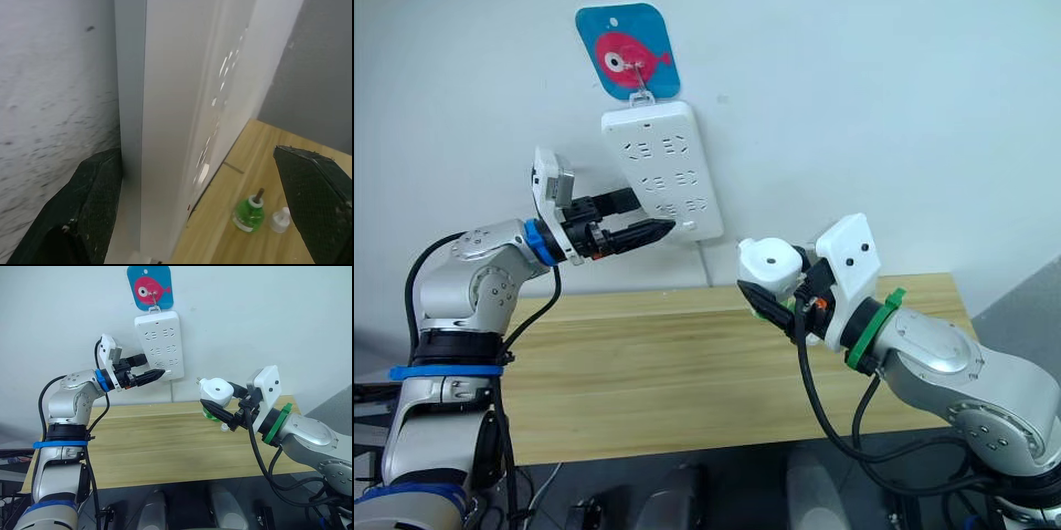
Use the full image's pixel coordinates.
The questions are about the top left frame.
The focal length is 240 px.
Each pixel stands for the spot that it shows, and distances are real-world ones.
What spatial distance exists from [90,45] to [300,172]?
78 millimetres

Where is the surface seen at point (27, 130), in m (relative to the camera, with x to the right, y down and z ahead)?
(-0.040, 0.000, 0.066)

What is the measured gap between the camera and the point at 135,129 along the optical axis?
0.083 meters

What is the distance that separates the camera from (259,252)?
314mm

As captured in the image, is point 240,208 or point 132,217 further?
point 240,208

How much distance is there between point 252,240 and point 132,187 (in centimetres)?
29.3

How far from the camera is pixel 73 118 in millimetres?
76

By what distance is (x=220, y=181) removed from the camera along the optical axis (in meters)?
0.412

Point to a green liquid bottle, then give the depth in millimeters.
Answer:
[249,212], 329 millimeters

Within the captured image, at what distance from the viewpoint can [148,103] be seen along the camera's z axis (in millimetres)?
76

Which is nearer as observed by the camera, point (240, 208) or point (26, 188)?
point (26, 188)

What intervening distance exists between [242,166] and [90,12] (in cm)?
42.8

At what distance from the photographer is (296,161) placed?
82mm

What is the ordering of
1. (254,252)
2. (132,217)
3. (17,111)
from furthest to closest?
(254,252) → (132,217) → (17,111)

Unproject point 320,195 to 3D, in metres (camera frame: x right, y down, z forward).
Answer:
(0.042, 0.018, 0.067)

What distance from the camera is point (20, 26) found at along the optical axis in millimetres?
55

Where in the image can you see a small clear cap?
[280,219]

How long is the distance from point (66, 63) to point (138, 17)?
0.94 inches

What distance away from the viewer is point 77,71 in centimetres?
7.0
